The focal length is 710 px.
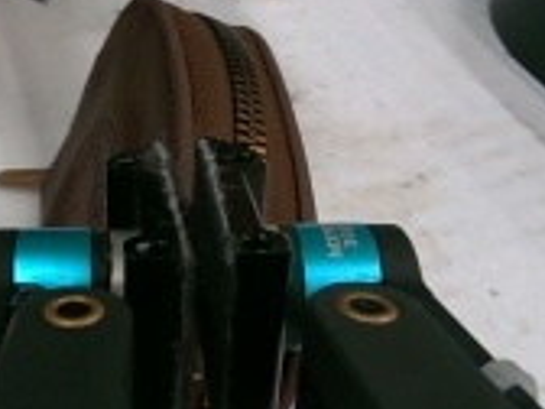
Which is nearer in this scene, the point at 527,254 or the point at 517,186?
the point at 527,254

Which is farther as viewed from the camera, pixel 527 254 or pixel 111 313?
pixel 527 254

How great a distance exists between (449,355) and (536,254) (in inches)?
6.95

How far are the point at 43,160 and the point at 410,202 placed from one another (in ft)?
0.396

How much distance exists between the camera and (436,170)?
0.840ft

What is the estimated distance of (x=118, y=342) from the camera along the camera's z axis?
0.215 ft

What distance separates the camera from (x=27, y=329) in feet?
0.216

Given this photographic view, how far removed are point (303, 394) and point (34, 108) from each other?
0.638 feet

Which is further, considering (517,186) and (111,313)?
(517,186)

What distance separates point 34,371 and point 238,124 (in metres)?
0.067

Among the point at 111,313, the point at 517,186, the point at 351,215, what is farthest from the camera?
the point at 517,186

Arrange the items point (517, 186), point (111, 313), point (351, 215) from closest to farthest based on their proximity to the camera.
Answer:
point (111, 313) → point (351, 215) → point (517, 186)

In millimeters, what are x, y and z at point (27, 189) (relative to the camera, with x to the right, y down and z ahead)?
(-78, -5, 217)

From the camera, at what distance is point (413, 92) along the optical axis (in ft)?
0.941

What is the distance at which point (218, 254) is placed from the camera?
0.280ft

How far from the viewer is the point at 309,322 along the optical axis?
0.076 meters

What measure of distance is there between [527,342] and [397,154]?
7.8 centimetres

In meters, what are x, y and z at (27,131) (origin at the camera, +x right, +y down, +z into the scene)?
(-0.085, -0.026, 0.236)

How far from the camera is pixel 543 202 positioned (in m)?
0.253

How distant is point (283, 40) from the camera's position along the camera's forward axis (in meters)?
0.299

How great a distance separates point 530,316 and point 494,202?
0.149ft

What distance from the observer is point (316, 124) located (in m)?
0.264

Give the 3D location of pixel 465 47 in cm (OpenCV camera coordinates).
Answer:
(7.6, -6.4, 31.6)
